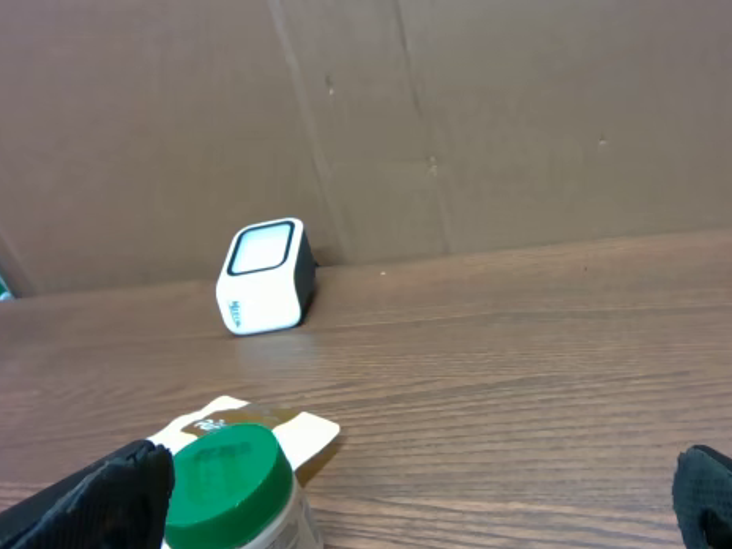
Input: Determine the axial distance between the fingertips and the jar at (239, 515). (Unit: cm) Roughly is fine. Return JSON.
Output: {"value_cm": 10}
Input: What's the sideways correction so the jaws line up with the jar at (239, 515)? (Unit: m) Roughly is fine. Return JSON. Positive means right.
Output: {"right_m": -0.09}
